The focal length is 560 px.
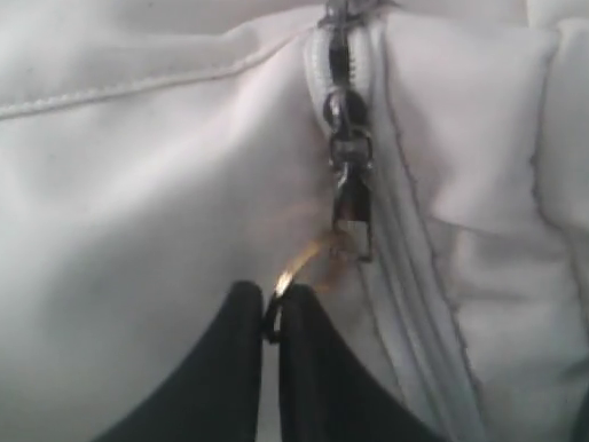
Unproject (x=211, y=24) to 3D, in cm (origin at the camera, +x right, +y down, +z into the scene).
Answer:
(-2.1, -4.9, 13.9)

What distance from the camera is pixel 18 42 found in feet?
0.46

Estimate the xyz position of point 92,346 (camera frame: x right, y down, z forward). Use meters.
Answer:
(-0.046, 0.029, 0.131)

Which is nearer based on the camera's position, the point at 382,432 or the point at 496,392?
the point at 382,432

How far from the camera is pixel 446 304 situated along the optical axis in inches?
5.00

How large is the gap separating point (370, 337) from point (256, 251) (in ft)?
0.11

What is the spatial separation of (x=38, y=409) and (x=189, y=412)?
0.08 meters

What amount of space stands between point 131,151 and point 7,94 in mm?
36

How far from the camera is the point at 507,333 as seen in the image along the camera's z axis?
0.12 m

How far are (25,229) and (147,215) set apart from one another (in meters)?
0.03

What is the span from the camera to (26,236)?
0.13 m

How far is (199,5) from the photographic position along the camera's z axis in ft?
0.45

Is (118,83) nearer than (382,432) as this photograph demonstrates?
No

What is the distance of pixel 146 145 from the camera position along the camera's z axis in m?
0.13

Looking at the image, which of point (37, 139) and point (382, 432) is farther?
point (37, 139)

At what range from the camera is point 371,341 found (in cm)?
13.1

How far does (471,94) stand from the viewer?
11.2cm

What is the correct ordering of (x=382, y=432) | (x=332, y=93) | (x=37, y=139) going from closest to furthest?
(x=382, y=432) < (x=332, y=93) < (x=37, y=139)

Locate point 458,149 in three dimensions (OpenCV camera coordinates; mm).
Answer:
(34, -15, 117)

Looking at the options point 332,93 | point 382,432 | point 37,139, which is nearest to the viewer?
point 382,432

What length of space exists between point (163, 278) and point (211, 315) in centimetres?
1.4

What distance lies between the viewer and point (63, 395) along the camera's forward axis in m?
0.13

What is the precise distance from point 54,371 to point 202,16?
9.2 cm
